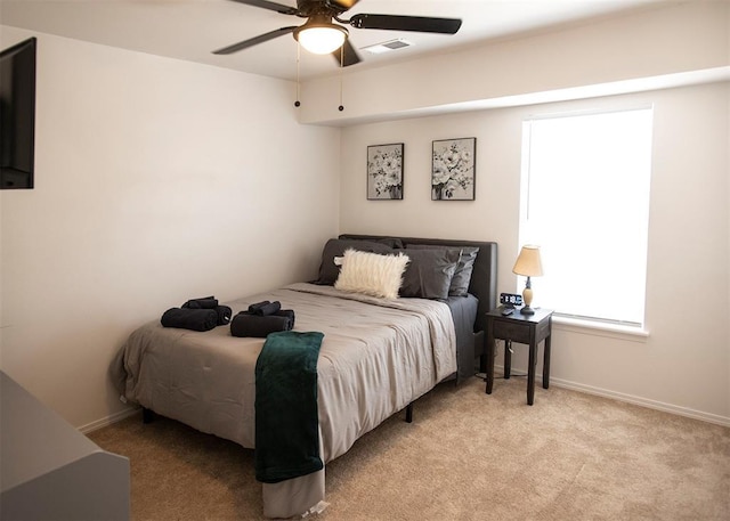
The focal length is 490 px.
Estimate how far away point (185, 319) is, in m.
3.021
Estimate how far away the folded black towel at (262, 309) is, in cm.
297.0
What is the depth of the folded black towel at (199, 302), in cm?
326.0
